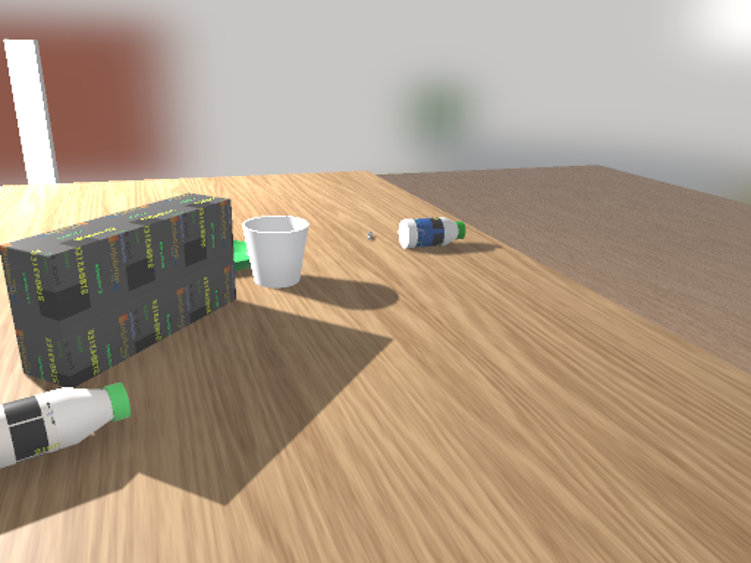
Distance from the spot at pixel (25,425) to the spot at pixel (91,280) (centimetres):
15.8
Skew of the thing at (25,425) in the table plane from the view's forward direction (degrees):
52
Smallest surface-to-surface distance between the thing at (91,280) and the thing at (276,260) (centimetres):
4.1
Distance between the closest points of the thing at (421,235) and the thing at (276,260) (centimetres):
19.7
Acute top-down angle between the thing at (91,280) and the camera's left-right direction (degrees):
65
